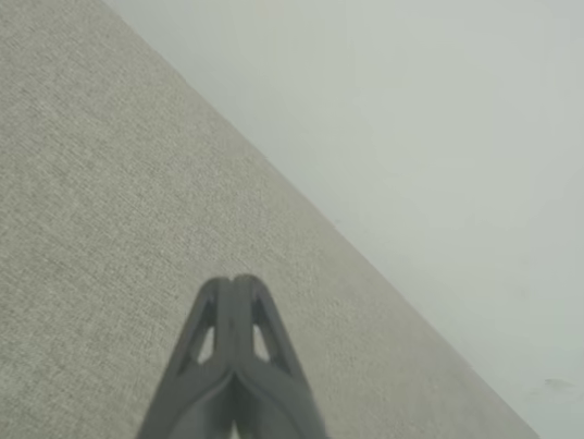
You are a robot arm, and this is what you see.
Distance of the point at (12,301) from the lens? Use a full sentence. The point at (12,301) sits 0.184 metres from the camera.
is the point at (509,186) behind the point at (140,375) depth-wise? Yes
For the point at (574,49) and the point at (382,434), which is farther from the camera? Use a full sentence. When the point at (574,49) and the point at (382,434) are compared by camera distance, the farther is the point at (574,49).
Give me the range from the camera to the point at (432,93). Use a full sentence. As far as I can tell, the point at (432,93) is 0.620 metres from the camera.
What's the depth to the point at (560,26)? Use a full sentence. The point at (560,26) appears at a camera distance of 0.579 metres.
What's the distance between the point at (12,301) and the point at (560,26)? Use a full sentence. distance from the point at (12,301) to the point at (560,26) is roughly 0.592 metres
